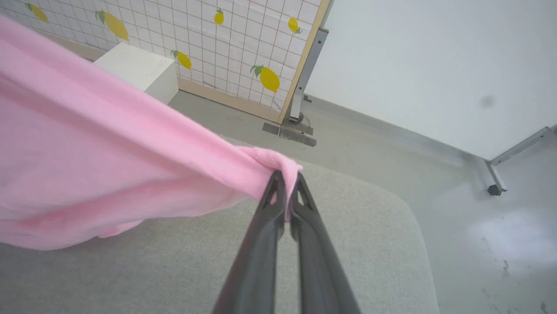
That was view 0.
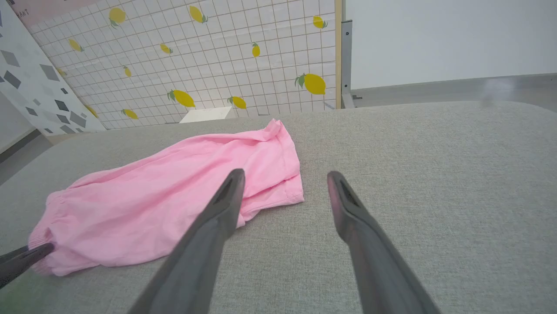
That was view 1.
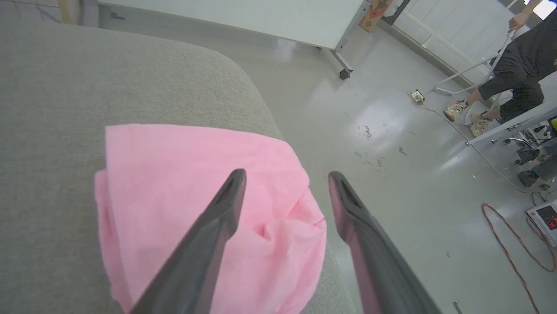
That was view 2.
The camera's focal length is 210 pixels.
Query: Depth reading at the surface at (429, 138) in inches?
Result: Approx. 55.0 in.
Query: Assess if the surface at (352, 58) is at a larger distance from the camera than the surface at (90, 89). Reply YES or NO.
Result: YES.
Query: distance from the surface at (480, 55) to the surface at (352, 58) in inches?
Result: Approx. 73.4 in.
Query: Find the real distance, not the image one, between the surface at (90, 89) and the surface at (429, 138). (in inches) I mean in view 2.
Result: Approx. 65.8 in.
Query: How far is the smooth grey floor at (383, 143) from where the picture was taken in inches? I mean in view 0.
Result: Approx. 43.4 in.
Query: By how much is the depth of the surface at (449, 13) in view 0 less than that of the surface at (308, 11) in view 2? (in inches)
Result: 13.6 in.
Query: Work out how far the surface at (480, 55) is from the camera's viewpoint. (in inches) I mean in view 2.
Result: Approx. 91.3 in.
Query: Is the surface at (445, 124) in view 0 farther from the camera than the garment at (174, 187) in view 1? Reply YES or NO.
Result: YES.
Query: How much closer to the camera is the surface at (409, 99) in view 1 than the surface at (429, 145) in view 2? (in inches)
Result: 13.5 in.
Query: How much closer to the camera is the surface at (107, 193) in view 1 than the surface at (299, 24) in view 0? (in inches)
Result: 15.2 in.
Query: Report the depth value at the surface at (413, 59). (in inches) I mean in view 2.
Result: Approx. 91.9 in.
